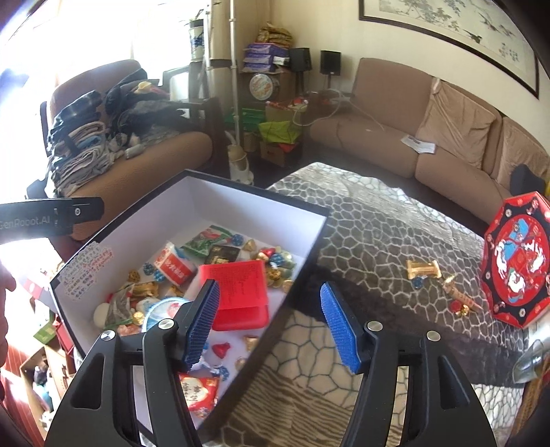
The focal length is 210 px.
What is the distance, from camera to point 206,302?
9.6 cm

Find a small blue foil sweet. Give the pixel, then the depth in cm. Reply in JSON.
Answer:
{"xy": [417, 283], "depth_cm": 31.2}

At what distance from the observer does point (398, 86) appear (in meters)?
1.024

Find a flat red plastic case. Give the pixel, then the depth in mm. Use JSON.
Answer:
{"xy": [237, 292], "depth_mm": 238}

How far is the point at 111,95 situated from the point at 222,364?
3.495 ft

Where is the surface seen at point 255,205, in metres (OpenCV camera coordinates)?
(-0.024, -0.037, 0.345)

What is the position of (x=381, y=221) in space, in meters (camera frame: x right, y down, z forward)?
(0.259, -0.015, 0.447)

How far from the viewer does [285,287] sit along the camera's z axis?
0.317 metres

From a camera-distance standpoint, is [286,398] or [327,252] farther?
[327,252]

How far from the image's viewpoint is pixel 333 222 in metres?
0.444

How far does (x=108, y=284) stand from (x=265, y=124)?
53.08 inches

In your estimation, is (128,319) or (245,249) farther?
(245,249)

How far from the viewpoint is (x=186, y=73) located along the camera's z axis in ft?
3.032

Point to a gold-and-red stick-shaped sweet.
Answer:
[459, 296]

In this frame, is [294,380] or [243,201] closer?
[294,380]

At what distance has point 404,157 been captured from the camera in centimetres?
85.8

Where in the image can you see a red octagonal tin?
(519, 261)

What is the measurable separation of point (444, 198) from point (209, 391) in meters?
1.167

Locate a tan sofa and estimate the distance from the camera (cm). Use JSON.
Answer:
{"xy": [378, 138], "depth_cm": 92.6}

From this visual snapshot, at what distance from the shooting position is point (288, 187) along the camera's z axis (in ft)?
1.781

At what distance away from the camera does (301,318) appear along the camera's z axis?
288 mm

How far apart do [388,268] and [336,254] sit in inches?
4.26
